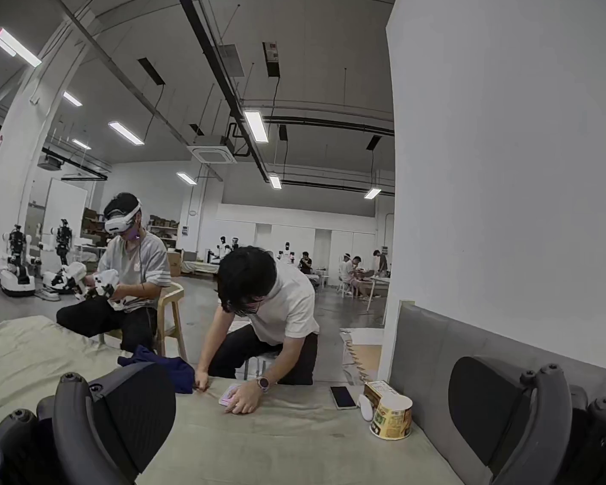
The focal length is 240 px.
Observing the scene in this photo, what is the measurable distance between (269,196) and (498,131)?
30.191ft

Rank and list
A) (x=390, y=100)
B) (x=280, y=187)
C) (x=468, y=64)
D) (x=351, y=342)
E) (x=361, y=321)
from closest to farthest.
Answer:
(x=468, y=64)
(x=351, y=342)
(x=361, y=321)
(x=390, y=100)
(x=280, y=187)

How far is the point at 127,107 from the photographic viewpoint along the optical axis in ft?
18.850

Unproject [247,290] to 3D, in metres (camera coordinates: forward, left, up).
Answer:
(0.757, 0.177, -0.152)

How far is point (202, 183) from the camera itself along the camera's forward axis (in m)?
9.407

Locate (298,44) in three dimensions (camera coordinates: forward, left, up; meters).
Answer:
(4.030, 0.128, 4.163)

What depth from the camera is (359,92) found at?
5386 mm

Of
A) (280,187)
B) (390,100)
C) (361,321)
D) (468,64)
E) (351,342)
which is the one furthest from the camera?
(280,187)

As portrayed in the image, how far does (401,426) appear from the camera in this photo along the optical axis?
537mm

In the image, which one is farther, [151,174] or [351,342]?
[151,174]

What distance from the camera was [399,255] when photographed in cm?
128.0

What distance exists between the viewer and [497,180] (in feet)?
1.709

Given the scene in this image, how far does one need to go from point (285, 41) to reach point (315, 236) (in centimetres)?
670.1

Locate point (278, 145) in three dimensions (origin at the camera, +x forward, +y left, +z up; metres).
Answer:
(8.825, 0.956, 3.719)

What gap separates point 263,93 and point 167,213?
251.83 inches

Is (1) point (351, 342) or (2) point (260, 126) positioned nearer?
(1) point (351, 342)

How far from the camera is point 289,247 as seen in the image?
9.218 m

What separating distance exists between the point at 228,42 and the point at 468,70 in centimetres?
544.9

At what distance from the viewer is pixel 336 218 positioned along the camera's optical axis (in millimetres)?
9327

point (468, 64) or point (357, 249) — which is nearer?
point (468, 64)

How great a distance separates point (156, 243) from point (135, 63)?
633.0 cm

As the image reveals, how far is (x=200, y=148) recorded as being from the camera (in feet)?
16.917

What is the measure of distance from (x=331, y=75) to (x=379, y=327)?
5586 millimetres
